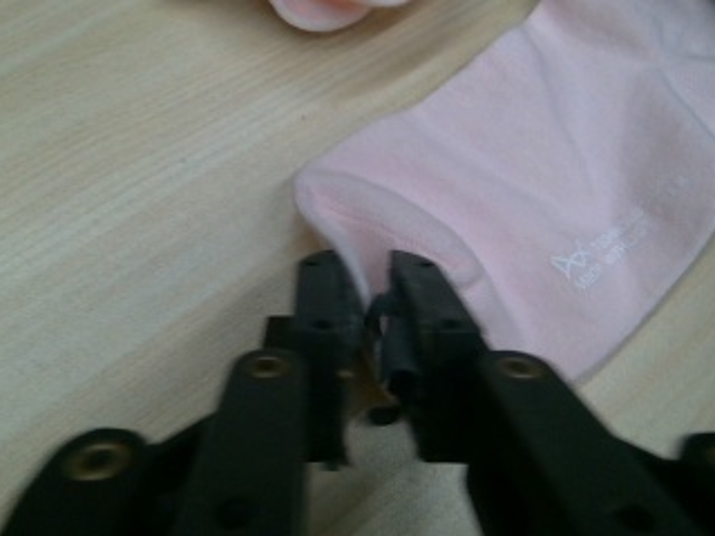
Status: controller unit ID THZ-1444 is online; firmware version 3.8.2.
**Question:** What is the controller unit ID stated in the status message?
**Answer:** THZ-1444

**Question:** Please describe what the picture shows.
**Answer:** A black gripper is positioned at the edge of a pale pink piece of fabric with small white printing, which lies on a light wood-grain surface, while part of another pink item is visible at the top.

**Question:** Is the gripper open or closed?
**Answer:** Nearly closed

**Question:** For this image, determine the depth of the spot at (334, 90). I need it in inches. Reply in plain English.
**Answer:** Looking through the camera, the spot at (334, 90) is about 5.4 inches away.

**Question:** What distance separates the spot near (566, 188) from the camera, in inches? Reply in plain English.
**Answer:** The spot near (566, 188) sits 4.8 inches from the camera.

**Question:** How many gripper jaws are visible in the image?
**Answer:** Two

